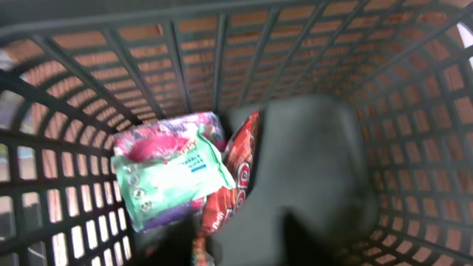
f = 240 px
Determine how far the end effector tips are from the teal packet.
(A) 65 mm (B) 39 mm (C) 107 mm (D) 175 mm
D

